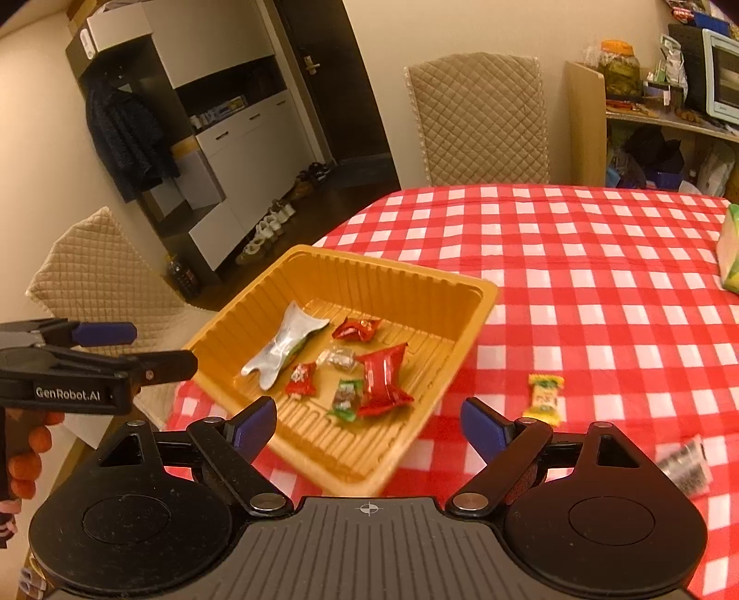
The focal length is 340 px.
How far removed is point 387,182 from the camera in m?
2.469

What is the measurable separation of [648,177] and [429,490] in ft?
3.948

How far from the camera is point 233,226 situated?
2127mm

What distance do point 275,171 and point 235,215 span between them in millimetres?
584

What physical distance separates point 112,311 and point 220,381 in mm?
942

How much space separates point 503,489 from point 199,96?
265.1 cm

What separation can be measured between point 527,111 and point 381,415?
1023 mm

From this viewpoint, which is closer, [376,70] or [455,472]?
[455,472]

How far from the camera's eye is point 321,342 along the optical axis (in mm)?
383

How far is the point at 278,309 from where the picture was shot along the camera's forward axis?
413mm

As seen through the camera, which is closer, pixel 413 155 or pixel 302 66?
pixel 413 155

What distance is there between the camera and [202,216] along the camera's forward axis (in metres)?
1.907

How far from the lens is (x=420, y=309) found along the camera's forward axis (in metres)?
0.341

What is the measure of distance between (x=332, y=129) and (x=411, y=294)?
307.2cm

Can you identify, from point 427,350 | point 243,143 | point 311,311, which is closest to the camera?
point 427,350

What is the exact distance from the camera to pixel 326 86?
8.293ft

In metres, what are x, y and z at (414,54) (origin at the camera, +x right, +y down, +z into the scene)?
(0.159, -0.943, 0.956)

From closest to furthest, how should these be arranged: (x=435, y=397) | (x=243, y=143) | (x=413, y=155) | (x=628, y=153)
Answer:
1. (x=435, y=397)
2. (x=628, y=153)
3. (x=413, y=155)
4. (x=243, y=143)

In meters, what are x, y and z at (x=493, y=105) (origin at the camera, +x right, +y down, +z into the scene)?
(0.380, -0.659, 0.868)

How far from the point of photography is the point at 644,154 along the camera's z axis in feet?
2.647

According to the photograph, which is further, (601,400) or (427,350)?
(427,350)

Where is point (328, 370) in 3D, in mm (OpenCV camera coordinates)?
(-43, 53, 349)

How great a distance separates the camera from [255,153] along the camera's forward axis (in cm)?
222.4
